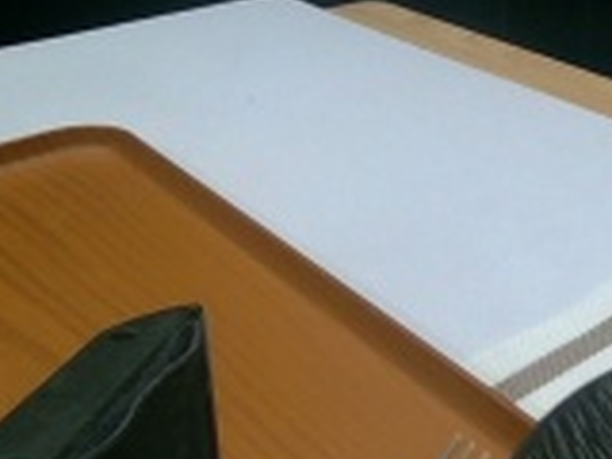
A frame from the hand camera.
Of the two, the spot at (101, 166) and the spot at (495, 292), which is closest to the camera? Between the spot at (101, 166) and the spot at (495, 292), the one that comes first in depth is the spot at (495, 292).
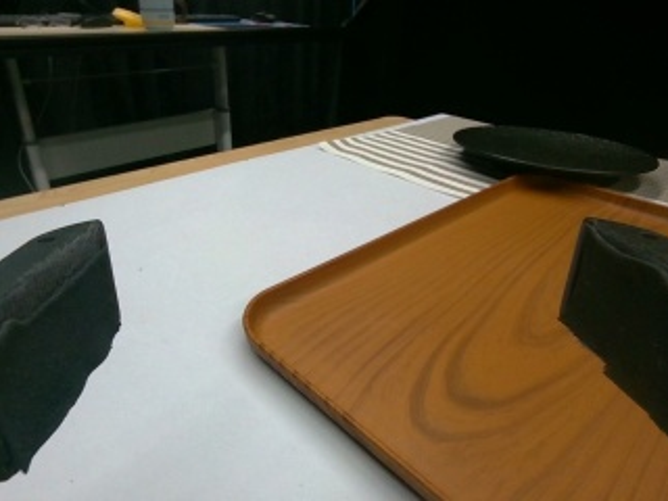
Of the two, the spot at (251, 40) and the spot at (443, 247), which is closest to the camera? Between the spot at (251, 40) and the spot at (443, 247), the one that comes first in depth is the spot at (443, 247).
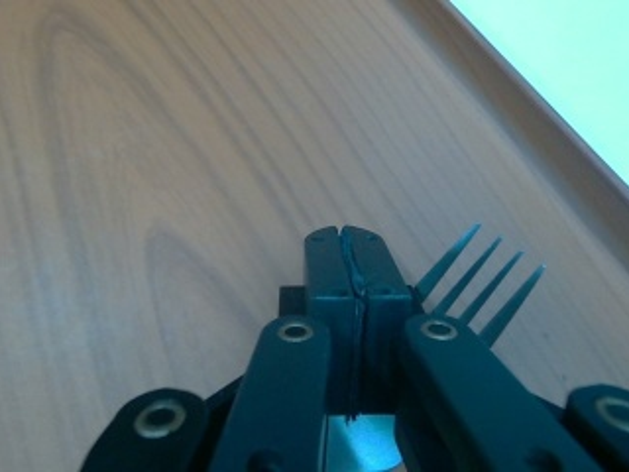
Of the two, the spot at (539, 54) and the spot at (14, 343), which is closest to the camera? Between the spot at (539, 54) and the spot at (14, 343), the one that comes first in depth is the spot at (14, 343).
